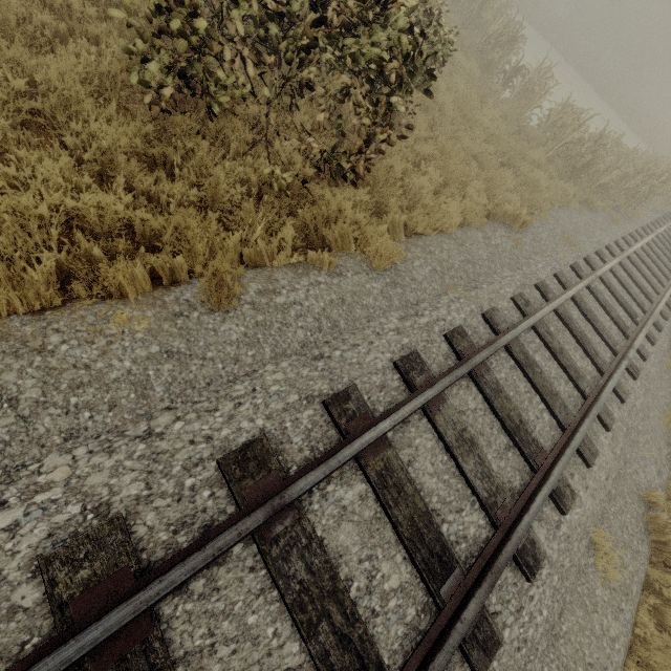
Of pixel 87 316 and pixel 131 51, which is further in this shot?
pixel 131 51

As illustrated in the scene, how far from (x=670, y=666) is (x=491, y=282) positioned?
5.47 meters

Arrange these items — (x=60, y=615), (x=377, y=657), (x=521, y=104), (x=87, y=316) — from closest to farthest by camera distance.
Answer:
(x=60, y=615)
(x=377, y=657)
(x=87, y=316)
(x=521, y=104)

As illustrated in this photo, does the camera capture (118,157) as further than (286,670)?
Yes

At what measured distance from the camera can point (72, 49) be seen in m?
4.32

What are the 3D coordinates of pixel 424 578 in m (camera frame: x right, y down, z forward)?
(0.73, 2.01, 2.78)

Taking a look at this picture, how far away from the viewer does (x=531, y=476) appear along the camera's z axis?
157 inches

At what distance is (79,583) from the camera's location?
6.13 feet

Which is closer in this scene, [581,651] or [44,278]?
[44,278]

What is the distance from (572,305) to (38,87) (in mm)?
8762

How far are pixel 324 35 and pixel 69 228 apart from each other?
349cm

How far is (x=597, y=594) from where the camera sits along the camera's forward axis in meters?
3.82

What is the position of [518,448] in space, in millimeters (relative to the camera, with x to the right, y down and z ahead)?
(2209, 1361, 4051)

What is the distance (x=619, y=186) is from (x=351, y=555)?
1539 centimetres

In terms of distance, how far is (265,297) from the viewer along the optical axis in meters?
3.59

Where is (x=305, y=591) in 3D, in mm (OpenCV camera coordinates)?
(-209, 1794, 2348)

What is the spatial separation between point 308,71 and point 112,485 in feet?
15.9

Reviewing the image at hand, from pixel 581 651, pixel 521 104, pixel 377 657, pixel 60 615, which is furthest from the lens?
pixel 521 104

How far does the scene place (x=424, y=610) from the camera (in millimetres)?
2721

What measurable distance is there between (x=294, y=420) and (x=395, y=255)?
2612 mm

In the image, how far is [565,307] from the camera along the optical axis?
20.8ft

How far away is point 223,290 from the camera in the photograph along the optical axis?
3.13 m
